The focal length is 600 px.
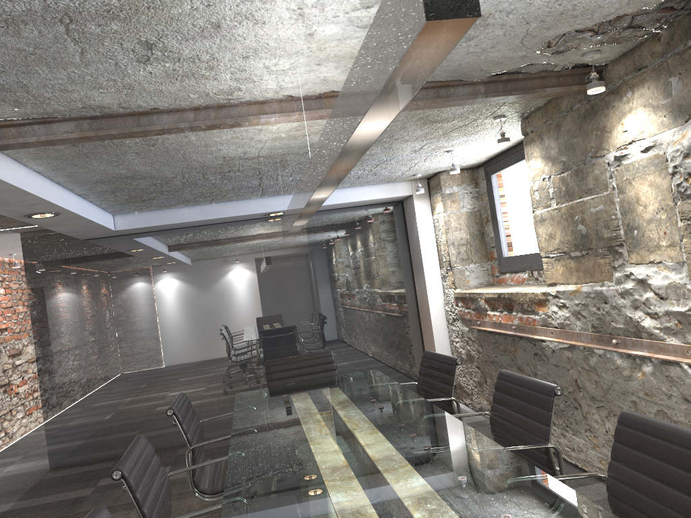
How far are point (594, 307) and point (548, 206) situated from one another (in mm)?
674

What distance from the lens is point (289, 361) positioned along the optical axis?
414 centimetres

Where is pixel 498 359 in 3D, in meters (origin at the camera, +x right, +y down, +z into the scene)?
(1.15, 0.76, 4.51)

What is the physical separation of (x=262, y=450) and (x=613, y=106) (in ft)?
7.23

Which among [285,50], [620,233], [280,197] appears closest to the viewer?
[285,50]

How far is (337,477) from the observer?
188cm

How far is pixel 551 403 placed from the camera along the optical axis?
2141 mm

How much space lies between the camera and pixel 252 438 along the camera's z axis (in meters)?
2.53

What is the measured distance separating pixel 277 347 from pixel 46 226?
2316mm

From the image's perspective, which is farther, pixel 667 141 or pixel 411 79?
pixel 667 141

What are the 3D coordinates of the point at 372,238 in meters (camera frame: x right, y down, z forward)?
(0.26, -0.20, 5.93)

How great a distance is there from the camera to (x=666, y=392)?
8.90ft

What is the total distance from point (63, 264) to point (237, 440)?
12.1ft

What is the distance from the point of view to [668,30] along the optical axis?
2408 mm

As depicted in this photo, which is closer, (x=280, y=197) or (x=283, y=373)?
(x=283, y=373)

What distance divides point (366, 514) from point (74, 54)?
1.64 metres

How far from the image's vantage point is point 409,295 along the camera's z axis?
5955mm

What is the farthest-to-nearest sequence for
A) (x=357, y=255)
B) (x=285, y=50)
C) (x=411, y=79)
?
(x=357, y=255)
(x=285, y=50)
(x=411, y=79)

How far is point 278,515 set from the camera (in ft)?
5.38

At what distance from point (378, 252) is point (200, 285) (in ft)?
5.74

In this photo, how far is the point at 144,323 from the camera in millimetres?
5568

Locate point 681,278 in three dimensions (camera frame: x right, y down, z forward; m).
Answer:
(1.42, 0.08, 2.52)

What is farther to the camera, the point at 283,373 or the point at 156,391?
the point at 156,391
